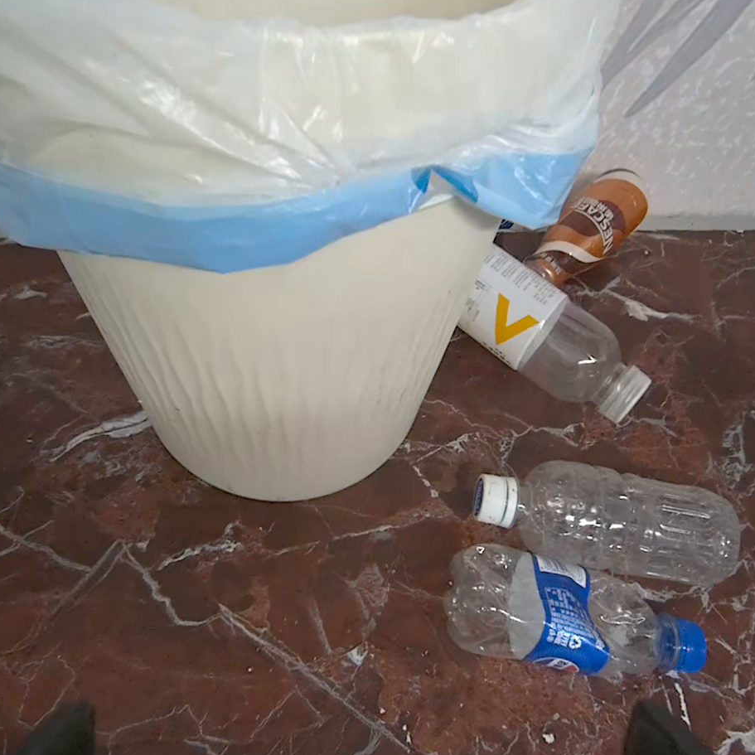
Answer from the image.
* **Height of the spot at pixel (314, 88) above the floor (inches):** 11
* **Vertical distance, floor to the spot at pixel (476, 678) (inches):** 0
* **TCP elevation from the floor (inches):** 10
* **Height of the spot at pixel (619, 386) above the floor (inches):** 2
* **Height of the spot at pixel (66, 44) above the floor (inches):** 12
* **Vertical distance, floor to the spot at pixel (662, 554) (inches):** 2
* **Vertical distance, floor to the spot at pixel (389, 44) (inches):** 12
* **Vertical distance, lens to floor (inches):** 15
